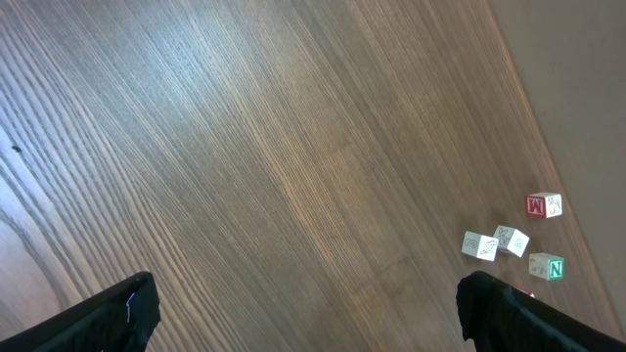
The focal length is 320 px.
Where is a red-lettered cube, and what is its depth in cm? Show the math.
Pixel: (544, 203)
Opposite edges: (544, 193), (544, 217)
Size in the image = 217 - 193 = 24 px
Actual size ~ 3.4 cm
Distance from the camera = focal length * actual size / size in the image = 320 * 3.4 / 24 = 45.3 cm
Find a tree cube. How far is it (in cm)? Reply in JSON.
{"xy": [479, 247], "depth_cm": 40.8}
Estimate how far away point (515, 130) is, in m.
0.46
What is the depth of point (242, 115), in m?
0.35
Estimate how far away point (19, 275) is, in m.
0.29
